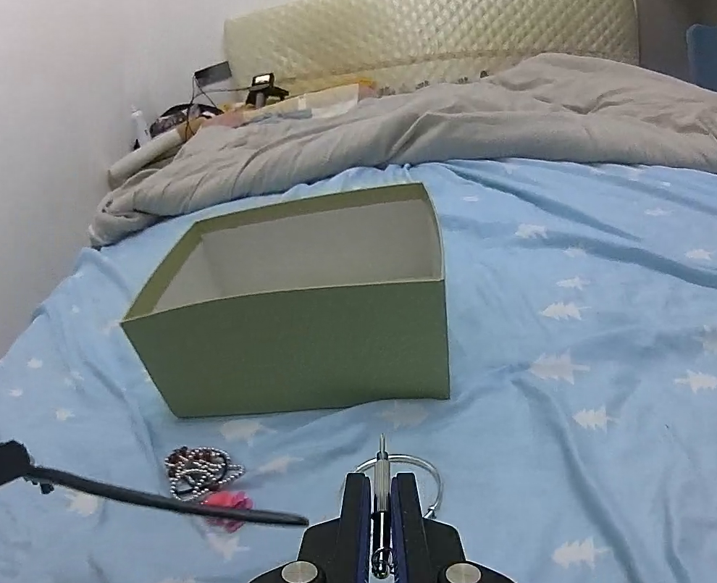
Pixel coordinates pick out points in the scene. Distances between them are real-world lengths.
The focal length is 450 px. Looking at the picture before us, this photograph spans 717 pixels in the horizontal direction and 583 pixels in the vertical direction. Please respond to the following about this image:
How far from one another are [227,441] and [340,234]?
22.5 cm

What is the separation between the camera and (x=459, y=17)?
1517mm

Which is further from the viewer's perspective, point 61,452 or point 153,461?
point 61,452

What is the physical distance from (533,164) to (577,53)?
4.149ft

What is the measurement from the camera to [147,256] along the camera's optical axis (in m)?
0.711

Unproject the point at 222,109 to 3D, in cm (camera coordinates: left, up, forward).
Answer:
(57.3, 79.5, 173.7)

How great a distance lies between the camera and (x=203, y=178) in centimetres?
84.0

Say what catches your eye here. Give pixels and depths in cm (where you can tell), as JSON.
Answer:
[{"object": "open green box", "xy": [307, 338], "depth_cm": 29.8}, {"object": "dangling chain", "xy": [203, 473]}, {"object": "bed", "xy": [705, 396], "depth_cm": 26.0}]

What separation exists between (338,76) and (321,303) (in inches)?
65.62

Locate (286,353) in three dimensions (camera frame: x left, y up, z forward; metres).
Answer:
(0.050, -0.043, 0.306)

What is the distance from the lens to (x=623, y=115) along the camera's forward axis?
809 mm

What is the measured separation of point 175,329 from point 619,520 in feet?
1.038

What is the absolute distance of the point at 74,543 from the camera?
0.811ft

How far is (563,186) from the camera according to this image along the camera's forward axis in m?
0.619

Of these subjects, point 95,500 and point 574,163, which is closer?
point 95,500

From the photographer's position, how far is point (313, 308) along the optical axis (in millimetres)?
286

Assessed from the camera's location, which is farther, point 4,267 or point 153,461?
point 4,267

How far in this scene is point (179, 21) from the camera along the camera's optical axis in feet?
5.317
